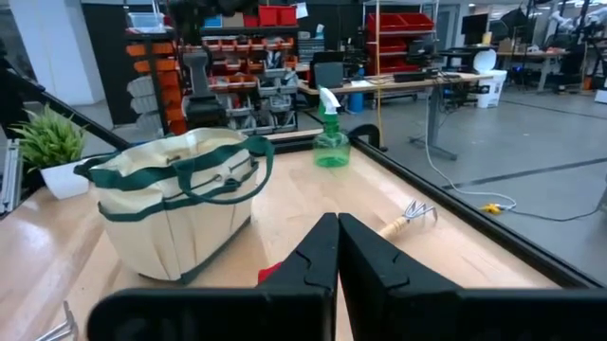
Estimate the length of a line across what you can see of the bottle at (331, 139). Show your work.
Physical span ≈ 16.3 cm
Edges: (331, 93), (331, 167)
Apparent span = 167 - 93 = 74 px
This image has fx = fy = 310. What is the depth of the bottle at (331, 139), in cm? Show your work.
Depth = focal length · physical span / apparent span = 310 · 16.3 / 74 = 68.3 cm
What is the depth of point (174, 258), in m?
0.348
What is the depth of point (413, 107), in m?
5.102
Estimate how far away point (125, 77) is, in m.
4.123
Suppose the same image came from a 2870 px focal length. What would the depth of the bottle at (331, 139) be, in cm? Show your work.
Depth = focal length · physical span / apparent span = 2870 · 16.3 / 74 = 632.2 cm
